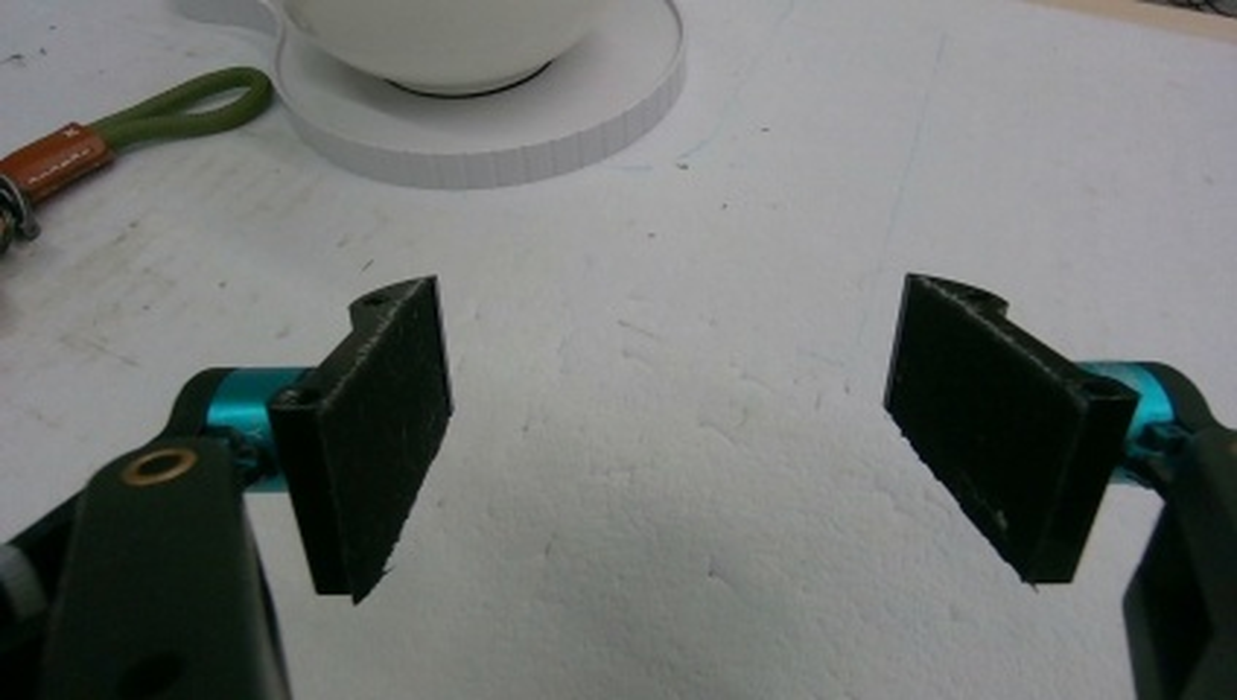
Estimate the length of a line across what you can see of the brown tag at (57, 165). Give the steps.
True size ~ 1.7 cm
Edges: (43, 139), (67, 182)
Apparent size = sqrt((67 - 43)**2 + (182 - 139)**2) = 49 px
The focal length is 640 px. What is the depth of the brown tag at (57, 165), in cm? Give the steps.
Depth = focal length * true size / apparent size = 640 * 1.7 / 49 = 22.2 cm
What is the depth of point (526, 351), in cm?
17.9
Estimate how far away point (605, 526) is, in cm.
14.8
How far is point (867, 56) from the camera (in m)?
0.274
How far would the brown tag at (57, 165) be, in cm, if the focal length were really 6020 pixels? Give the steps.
Depth = focal length * true size / apparent size = 6020 * 1.7 / 49 = 208.9 cm
